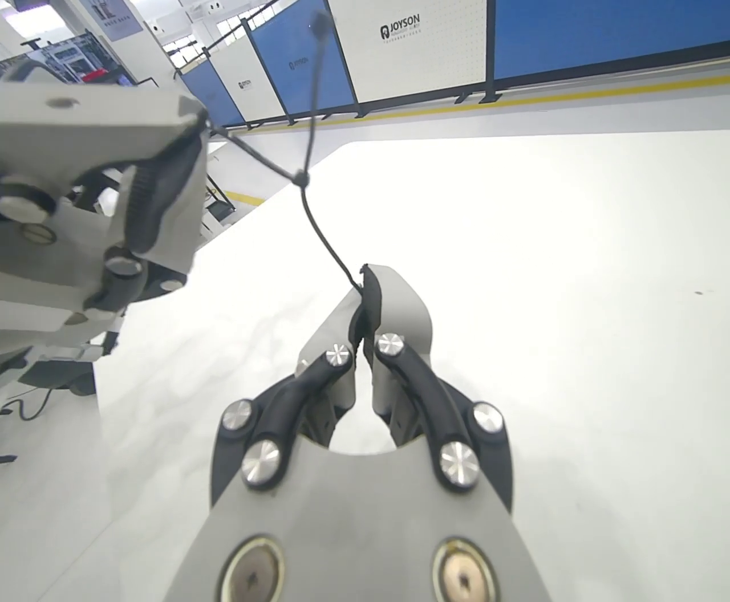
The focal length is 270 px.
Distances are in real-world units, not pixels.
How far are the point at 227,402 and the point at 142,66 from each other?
5.633 m

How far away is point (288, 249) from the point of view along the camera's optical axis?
1.168 feet

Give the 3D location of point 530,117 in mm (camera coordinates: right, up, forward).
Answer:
(1009, 1062, 1614)

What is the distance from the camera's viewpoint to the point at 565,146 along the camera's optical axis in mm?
313

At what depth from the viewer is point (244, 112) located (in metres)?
3.646

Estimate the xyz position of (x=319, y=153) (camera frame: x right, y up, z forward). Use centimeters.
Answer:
(-44.0, 120.2, 229.9)

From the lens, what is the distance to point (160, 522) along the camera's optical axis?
17.6 centimetres

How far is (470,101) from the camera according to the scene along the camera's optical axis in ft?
6.619

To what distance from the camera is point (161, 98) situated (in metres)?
0.078

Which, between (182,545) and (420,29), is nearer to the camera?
(182,545)

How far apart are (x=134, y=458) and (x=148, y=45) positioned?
5664 mm

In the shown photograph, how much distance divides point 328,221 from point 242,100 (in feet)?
14.186

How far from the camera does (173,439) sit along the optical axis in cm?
21.7

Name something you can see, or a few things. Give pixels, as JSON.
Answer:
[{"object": "plastic zip tie", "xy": [319, 230]}, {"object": "small dark block", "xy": [300, 181]}]

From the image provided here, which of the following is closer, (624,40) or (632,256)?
(632,256)

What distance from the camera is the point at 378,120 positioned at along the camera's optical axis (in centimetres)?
235.4

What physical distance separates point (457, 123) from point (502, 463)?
225.9 cm

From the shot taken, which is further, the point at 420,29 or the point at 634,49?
the point at 420,29
